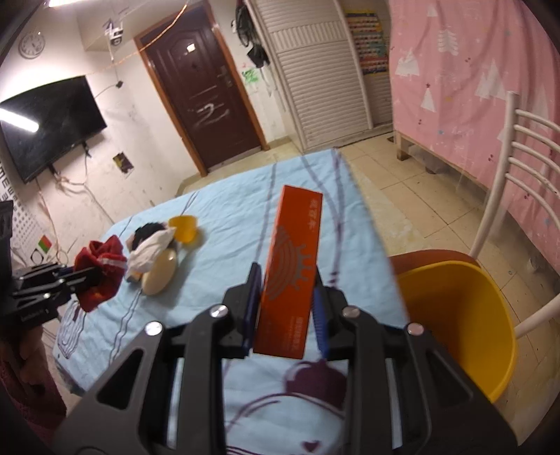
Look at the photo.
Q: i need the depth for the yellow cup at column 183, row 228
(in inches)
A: It's roughly 10.3 inches from the lens.
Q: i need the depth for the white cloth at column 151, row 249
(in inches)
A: It's roughly 8.1 inches from the lens.
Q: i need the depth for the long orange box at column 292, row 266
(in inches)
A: It's roughly 3.9 inches from the lens.
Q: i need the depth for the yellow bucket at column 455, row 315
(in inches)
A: It's roughly 10.6 inches from the lens.
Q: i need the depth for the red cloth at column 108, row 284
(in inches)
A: It's roughly 5.7 inches from the lens.
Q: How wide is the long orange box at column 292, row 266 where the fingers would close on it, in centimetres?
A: 2.4 centimetres or so.
